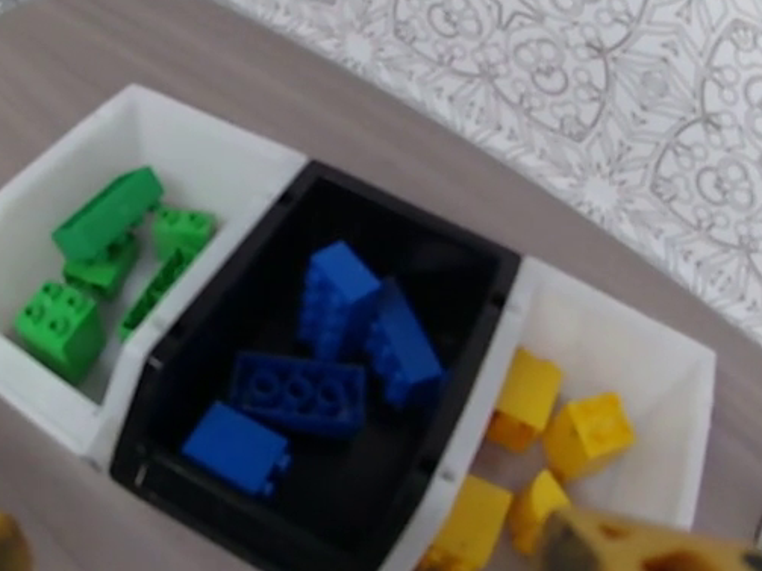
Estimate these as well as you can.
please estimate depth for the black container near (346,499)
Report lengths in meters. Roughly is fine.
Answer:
About 0.29 m
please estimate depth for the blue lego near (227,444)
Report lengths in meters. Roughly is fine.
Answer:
About 0.27 m
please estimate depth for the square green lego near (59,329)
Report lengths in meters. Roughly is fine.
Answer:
About 0.29 m
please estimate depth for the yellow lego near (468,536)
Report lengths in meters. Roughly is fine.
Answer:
About 0.25 m
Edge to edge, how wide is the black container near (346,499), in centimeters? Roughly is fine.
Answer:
About 12 cm
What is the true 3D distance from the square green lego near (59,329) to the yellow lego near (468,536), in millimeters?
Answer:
About 212 mm
